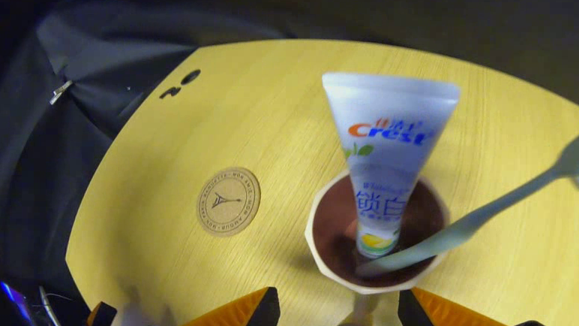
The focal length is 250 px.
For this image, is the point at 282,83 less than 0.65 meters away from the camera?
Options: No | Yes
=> Yes
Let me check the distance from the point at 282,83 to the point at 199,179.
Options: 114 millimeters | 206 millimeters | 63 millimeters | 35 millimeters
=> 206 millimeters
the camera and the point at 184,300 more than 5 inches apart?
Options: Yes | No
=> Yes
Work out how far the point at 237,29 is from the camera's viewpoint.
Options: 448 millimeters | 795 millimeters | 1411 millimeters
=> 448 millimeters
